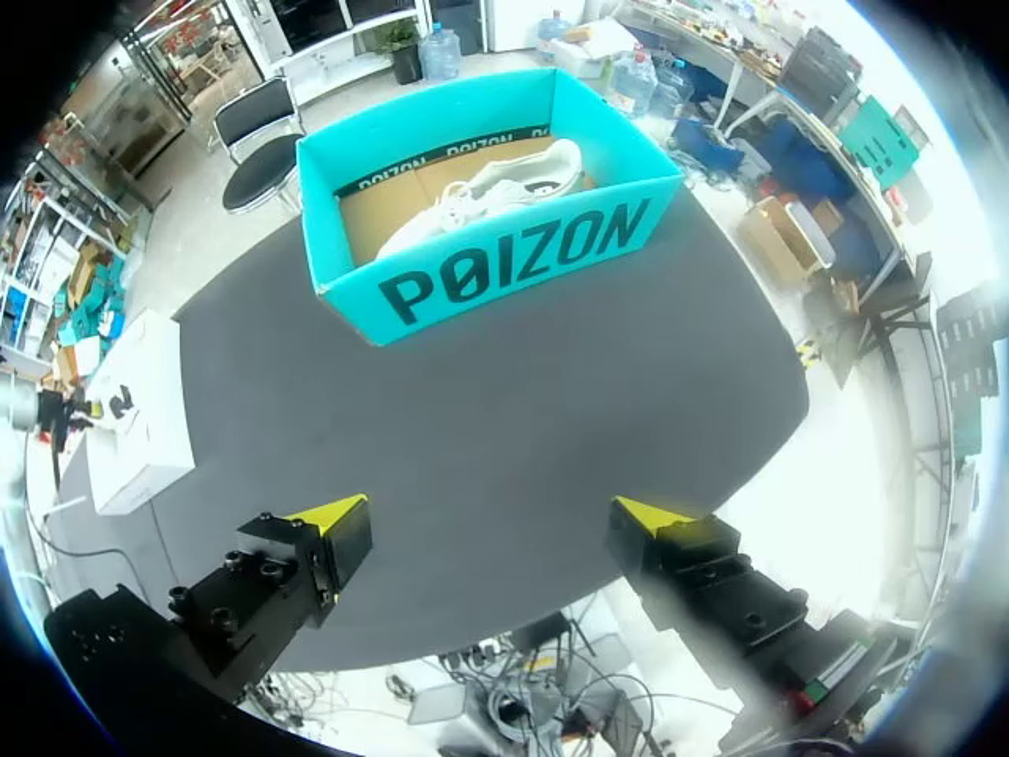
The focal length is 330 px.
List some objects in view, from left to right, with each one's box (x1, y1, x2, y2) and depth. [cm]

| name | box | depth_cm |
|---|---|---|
| open cardboard box | [298, 69, 683, 345] | 42.2 |
| white sneaker | [377, 139, 582, 259] | 31.3 |
| blue plastic crate | [672, 118, 744, 173] | 123.5 |

